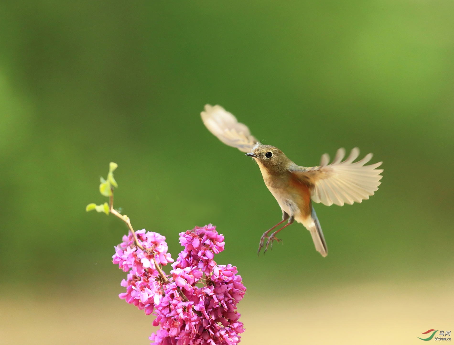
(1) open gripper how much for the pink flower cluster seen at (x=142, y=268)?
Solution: Around 4.7 cm, I'd say.
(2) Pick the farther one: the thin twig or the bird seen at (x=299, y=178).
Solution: The bird lies farther out.
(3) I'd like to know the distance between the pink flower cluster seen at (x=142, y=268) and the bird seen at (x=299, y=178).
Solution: Just about 19.8 cm.
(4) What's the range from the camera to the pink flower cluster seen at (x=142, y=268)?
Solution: Estimated at 46.5 cm.
